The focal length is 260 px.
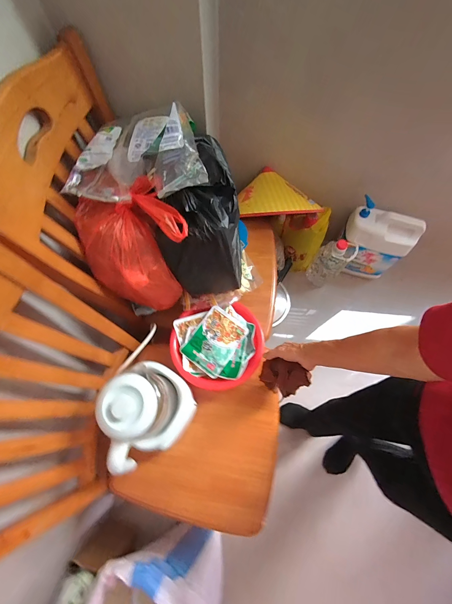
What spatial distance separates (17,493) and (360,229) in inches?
47.55

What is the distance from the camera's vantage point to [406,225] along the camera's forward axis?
98.7 centimetres

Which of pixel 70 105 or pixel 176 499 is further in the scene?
pixel 176 499

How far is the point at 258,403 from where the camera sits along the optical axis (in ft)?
2.191

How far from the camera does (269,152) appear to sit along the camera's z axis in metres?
1.275

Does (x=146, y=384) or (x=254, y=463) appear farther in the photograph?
(x=254, y=463)

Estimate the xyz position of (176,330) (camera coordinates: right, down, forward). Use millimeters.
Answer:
(-126, 73, 661)

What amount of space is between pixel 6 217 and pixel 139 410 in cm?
35.3

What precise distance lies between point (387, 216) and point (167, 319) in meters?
0.894

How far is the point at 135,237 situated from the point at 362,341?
1.463 ft

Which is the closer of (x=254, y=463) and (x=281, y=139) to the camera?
(x=254, y=463)

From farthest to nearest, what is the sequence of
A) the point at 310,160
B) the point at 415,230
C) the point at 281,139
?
1. the point at 310,160
2. the point at 281,139
3. the point at 415,230

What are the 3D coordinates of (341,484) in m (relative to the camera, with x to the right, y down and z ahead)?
(0.458, 0.720, 1.029)

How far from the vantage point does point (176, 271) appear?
0.578 meters

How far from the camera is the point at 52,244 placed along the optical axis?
1.497ft

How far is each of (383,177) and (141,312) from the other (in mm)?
1405

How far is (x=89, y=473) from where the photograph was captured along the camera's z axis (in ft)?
1.847

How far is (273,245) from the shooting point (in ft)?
2.816

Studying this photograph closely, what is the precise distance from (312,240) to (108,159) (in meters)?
0.813

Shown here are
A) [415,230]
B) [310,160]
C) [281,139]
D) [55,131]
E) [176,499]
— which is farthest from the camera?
[310,160]

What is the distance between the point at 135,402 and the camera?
18.12 inches

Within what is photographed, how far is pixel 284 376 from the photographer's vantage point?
0.584m

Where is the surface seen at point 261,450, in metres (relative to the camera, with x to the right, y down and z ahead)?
(0.086, 0.362, 0.634)
